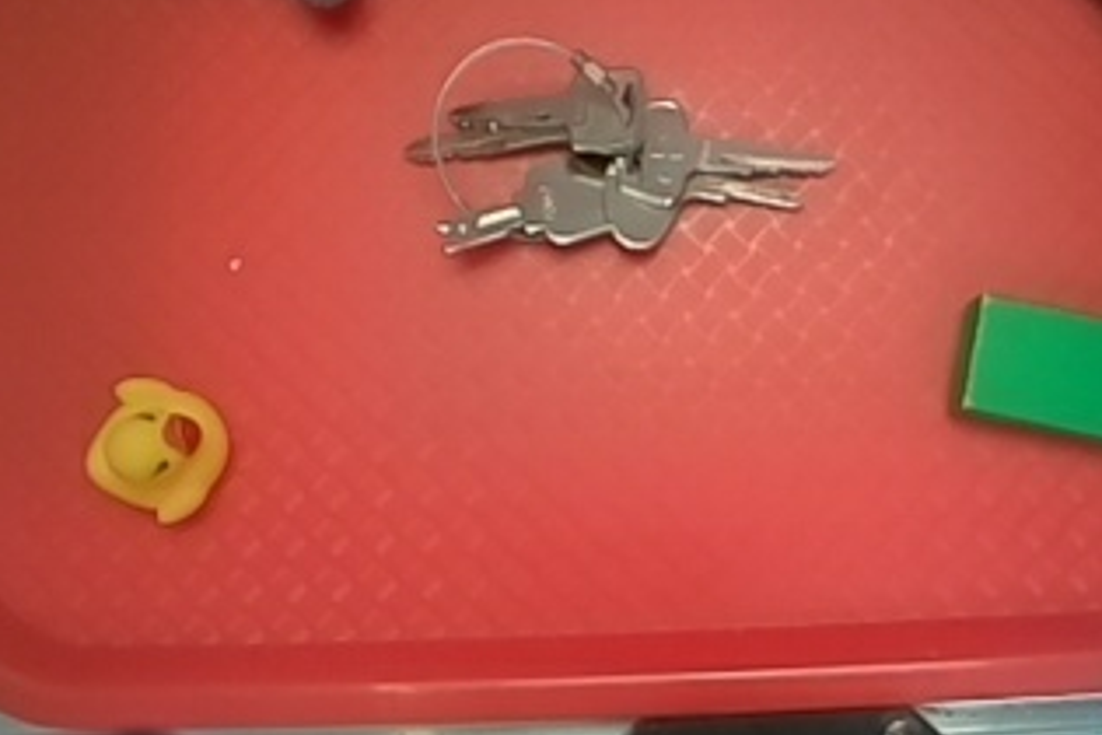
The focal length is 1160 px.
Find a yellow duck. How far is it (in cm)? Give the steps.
Location: (162, 453)
Edges: (132, 506), (189, 393)
Size in the image = sqrt((189 - 132)^2 + (506 - 393)^2) = 127 px
Physical size: about 3.1 cm
Distance = focal length * physical size / size in the image = 1160 * 3.1 / 127 = 28.3 cm
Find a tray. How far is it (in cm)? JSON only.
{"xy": [683, 586], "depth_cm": 29.4}
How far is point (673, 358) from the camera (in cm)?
29.8
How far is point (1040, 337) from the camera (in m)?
0.289
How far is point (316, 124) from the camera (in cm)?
30.1
